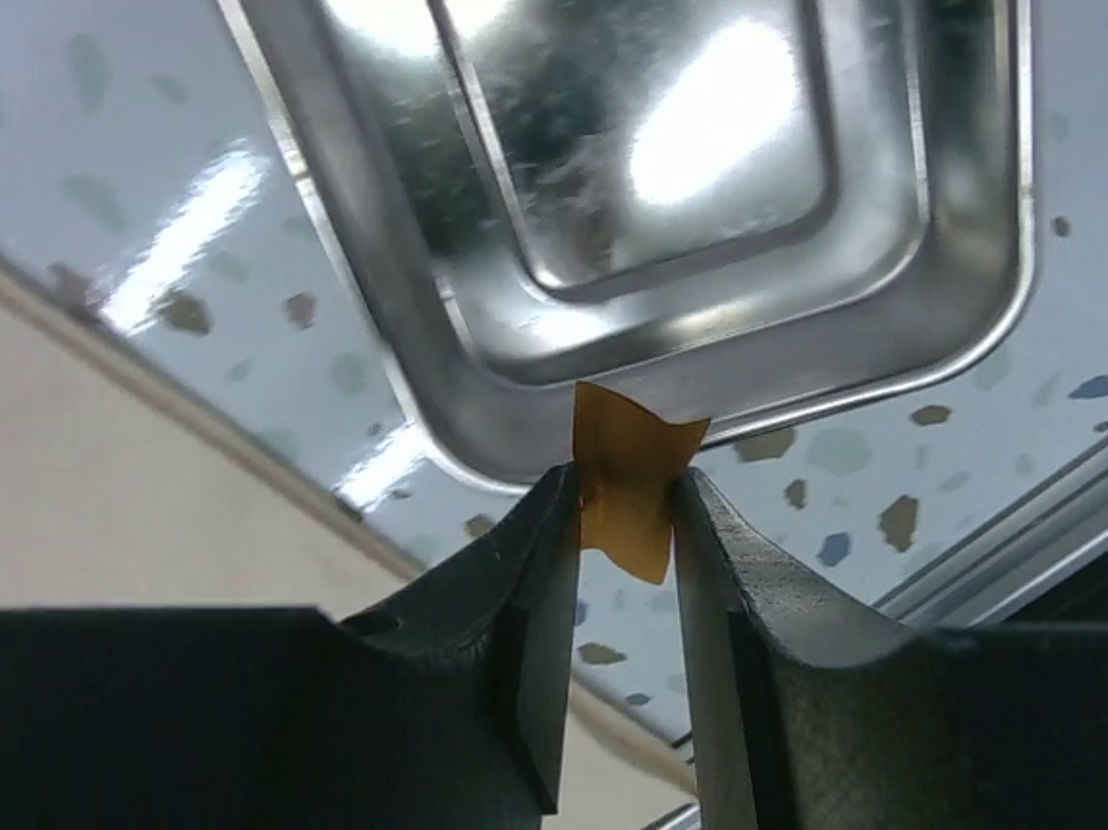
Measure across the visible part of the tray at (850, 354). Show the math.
Real size ≈ 16.3 cm
Edge pixels: (305, 205), (1033, 205)
Size in the image = 1033 − 305 = 728 px
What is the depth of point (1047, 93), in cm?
20.8
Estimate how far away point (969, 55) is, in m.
0.186
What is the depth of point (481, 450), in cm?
19.9
